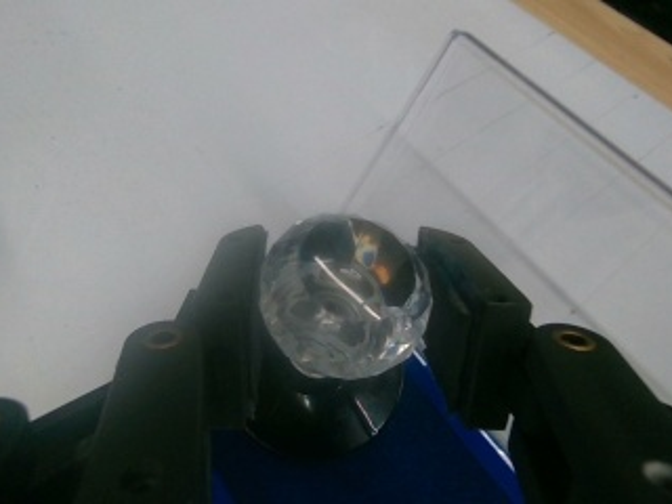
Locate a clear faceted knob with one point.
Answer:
(343, 301)

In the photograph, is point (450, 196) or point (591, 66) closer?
point (450, 196)

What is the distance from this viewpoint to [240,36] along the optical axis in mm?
249

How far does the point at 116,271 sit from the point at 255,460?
8.9 centimetres

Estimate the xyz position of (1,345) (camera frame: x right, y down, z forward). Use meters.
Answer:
(-0.117, 0.033, 0.150)

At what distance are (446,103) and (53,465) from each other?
0.236 metres

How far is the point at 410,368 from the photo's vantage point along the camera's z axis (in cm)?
15.5

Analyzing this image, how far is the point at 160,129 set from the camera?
0.683 feet

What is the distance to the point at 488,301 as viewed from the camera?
0.077m

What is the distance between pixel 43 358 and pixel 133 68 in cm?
15.1

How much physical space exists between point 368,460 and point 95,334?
103 mm

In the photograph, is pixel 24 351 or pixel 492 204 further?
pixel 492 204

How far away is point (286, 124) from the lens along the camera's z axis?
22.1cm

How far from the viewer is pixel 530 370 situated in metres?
0.072

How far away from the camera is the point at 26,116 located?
0.200 m

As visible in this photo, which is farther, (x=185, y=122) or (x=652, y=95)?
(x=652, y=95)

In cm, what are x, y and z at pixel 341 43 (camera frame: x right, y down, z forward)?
(0.3, -11.8, 25.8)

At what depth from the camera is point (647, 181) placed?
0.780ft
